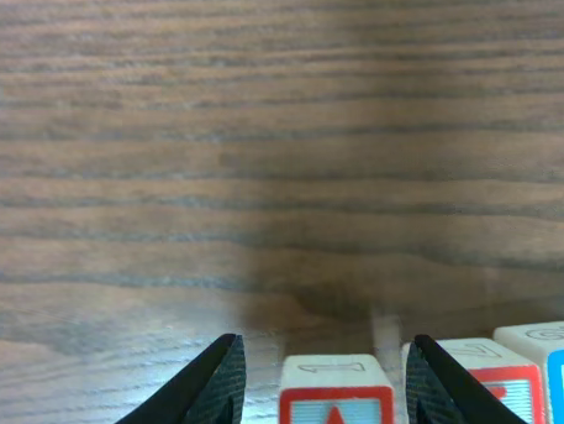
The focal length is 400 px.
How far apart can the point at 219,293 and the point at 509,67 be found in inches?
5.00

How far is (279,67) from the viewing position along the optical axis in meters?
0.138

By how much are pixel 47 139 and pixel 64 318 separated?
59 millimetres

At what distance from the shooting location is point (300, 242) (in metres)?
0.133

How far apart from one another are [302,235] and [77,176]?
77 millimetres

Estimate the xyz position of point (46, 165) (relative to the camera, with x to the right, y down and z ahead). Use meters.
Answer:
(-0.077, -0.015, 0.140)

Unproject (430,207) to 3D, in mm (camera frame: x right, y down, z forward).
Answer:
(50, -2, 131)

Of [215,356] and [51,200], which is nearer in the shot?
[215,356]

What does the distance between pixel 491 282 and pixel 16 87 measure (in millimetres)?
172

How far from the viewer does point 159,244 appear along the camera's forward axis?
135 millimetres

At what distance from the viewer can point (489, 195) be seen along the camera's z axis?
130 millimetres

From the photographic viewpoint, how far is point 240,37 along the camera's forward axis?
0.140 meters

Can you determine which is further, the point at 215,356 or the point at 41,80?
the point at 41,80

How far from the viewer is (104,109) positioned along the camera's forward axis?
140 mm

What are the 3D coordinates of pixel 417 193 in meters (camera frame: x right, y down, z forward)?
(0.046, -0.006, 0.132)

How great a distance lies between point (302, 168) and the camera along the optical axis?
0.135 m

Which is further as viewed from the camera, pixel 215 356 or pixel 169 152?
pixel 169 152

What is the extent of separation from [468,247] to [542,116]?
0.054 m

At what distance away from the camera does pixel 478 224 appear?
130 mm

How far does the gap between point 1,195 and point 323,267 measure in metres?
0.108

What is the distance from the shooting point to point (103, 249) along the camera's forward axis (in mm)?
136
